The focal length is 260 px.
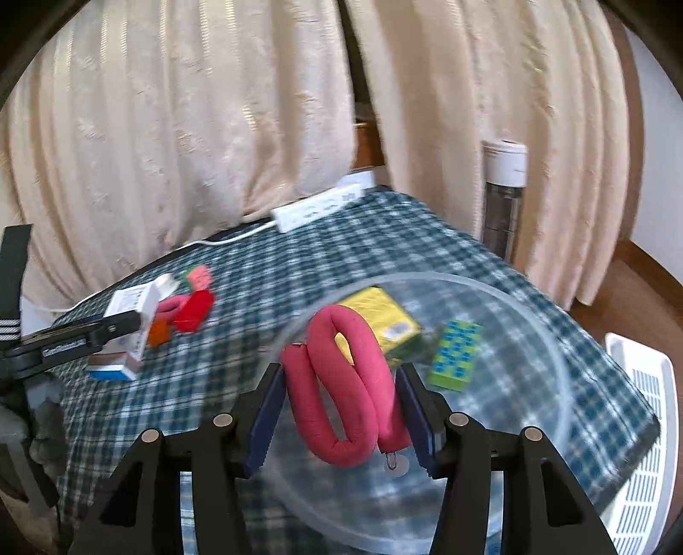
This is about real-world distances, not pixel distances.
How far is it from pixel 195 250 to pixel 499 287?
0.585 metres

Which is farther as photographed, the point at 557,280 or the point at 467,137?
the point at 557,280

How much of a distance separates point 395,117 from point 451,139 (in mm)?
136

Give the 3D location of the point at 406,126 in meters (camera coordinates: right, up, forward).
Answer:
(0.142, 0.389, 0.484)

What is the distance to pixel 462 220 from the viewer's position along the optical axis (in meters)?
0.526

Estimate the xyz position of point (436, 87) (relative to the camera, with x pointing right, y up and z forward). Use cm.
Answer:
(18.1, 41.0, 36.1)

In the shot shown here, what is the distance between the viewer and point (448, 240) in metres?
0.340

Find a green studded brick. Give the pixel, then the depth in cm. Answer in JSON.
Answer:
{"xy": [454, 354], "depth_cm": 18.6}

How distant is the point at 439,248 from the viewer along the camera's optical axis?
1.085 ft

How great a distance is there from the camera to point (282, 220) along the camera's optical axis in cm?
46.1

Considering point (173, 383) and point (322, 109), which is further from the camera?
point (322, 109)

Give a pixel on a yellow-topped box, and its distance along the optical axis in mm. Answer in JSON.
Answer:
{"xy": [380, 320], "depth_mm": 202}

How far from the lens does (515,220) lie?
1.780 feet

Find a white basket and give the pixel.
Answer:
[666, 405]

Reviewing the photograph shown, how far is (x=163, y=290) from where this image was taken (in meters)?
0.389

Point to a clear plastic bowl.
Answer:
[550, 358]

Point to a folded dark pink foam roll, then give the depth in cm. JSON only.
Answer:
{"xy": [342, 384], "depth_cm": 10.0}

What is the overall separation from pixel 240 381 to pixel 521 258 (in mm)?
906

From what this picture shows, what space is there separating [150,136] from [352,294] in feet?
1.838

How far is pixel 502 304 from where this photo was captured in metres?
0.194

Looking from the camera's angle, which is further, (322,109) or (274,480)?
(322,109)

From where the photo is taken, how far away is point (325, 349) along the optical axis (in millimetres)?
112
